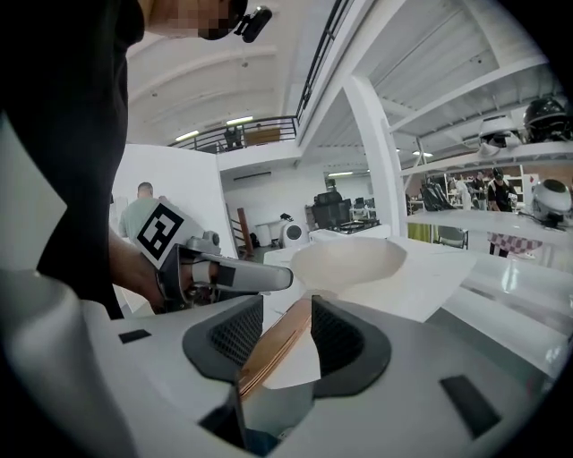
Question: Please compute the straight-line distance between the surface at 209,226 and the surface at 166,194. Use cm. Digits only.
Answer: 89.2

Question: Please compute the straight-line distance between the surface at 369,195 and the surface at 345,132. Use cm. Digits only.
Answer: 436.7

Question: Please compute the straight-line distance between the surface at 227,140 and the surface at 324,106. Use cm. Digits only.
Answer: 299.8

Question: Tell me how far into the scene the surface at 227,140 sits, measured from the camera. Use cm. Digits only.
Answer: 335.6

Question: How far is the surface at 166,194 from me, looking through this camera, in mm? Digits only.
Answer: 1642

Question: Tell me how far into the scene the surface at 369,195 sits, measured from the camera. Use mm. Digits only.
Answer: 6012

